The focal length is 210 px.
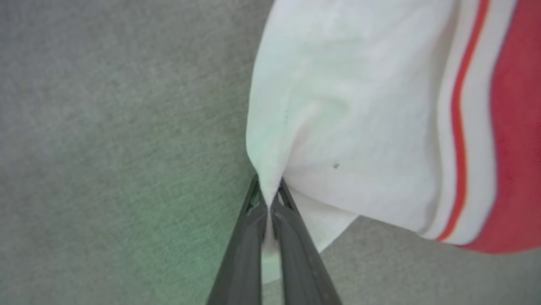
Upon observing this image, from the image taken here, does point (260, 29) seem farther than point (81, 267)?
No

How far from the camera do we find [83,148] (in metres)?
0.111

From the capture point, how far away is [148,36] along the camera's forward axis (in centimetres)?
10.1

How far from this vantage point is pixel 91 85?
106 millimetres

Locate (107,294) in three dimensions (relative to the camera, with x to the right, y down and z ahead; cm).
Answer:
(-10.3, 9.3, 12.6)

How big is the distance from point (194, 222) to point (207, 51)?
0.296ft

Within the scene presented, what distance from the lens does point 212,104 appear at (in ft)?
0.342

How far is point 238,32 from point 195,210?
0.311ft

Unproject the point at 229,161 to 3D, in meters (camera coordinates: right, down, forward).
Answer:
(-0.021, 0.007, 0.108)

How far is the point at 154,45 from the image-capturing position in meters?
0.102

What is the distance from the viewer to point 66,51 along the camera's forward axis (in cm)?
10.4

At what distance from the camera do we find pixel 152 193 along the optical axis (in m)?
0.113

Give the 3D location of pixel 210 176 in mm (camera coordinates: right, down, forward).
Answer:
(-31, 15, 110)

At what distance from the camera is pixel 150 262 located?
0.394ft

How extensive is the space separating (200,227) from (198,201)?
0.051 ft

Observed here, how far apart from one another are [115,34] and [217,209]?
4.14 inches

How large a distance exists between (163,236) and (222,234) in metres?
0.034

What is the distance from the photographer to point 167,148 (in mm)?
108

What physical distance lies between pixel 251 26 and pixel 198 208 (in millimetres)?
97
